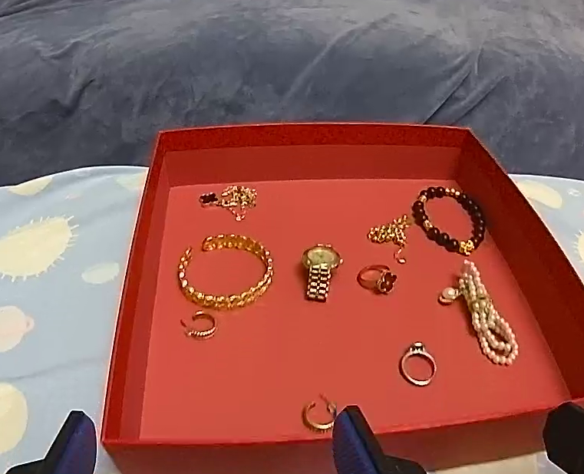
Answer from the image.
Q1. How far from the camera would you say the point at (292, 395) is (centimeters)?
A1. 22.5 cm

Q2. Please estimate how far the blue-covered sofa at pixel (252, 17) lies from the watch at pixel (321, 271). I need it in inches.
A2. 24.7 in

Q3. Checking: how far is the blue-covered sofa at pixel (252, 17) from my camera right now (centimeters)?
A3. 75.2 cm

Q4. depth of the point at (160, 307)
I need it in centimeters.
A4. 26.3 cm

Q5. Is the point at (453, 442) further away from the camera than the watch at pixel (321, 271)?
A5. no

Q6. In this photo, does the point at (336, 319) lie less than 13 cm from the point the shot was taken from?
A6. no

